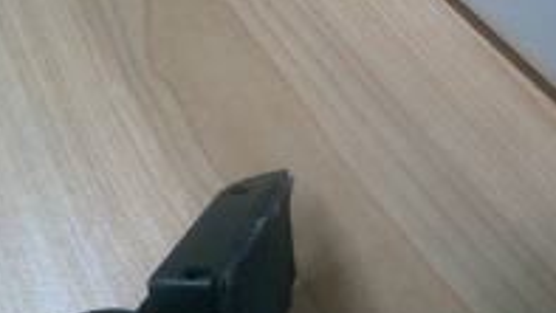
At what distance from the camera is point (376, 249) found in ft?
0.362

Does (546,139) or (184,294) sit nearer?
(184,294)

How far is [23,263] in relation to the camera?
4.75 inches

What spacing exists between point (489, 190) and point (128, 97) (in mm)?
78

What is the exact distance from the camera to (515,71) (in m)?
0.127

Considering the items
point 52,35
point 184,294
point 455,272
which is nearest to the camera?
point 184,294

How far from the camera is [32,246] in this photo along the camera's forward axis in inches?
4.82

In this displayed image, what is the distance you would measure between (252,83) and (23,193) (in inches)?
1.95

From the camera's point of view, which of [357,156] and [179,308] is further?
[357,156]

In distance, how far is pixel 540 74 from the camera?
0.126 m

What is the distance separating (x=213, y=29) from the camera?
0.480 feet

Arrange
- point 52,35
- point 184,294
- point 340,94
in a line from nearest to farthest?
point 184,294
point 340,94
point 52,35

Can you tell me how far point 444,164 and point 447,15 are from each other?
0.133 ft

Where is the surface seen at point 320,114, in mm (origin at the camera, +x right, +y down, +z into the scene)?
(9, -9, 129)

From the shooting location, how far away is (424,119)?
12.4 centimetres

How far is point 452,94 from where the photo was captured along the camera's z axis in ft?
0.415

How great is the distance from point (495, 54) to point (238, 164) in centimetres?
6.1

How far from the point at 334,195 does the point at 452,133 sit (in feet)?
0.091

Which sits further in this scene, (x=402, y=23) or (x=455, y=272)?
(x=402, y=23)

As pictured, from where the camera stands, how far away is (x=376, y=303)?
0.105m

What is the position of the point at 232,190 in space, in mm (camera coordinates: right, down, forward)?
(-6, 5, 89)

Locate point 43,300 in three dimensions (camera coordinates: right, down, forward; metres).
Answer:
(-0.040, 0.026, 0.116)
